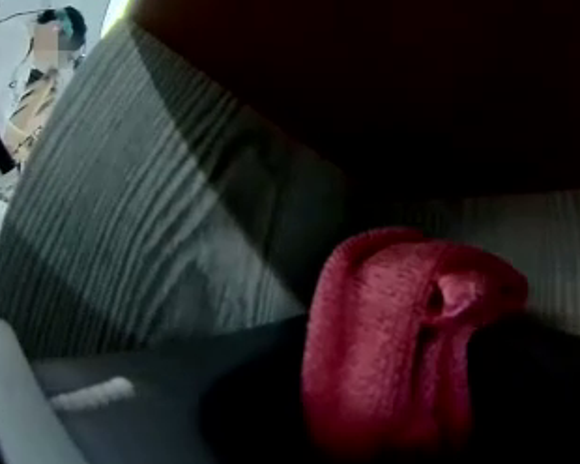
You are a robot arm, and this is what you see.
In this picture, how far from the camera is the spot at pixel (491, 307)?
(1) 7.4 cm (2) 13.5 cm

1

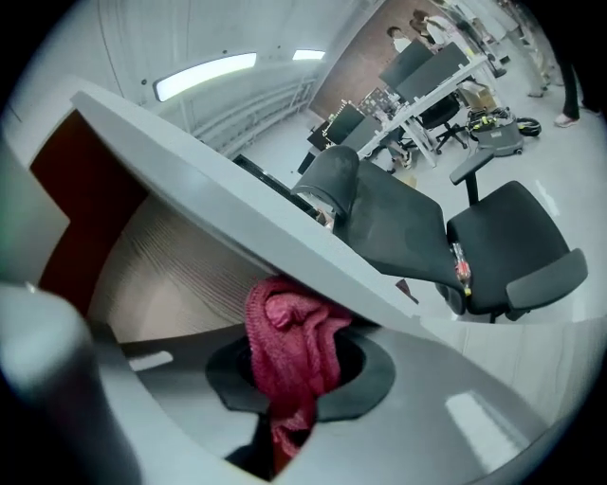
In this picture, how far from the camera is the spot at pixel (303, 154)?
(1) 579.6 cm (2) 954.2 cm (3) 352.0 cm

3

